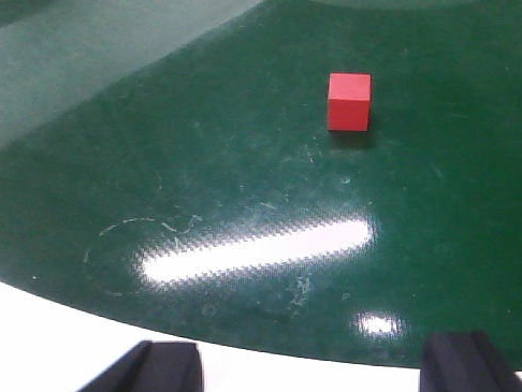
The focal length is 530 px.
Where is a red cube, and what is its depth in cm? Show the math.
Location: (349, 101)
Edge pixels: (349, 73), (349, 131)
Span in pixels = 131 - 73 = 58 px
Physical span ≈ 5.0 cm
Depth = focal length × physical span / span in pixels = 530 × 5.0 / 58 = 45.7 cm
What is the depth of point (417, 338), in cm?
35.0
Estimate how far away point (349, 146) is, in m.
0.463
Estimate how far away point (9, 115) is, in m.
0.499
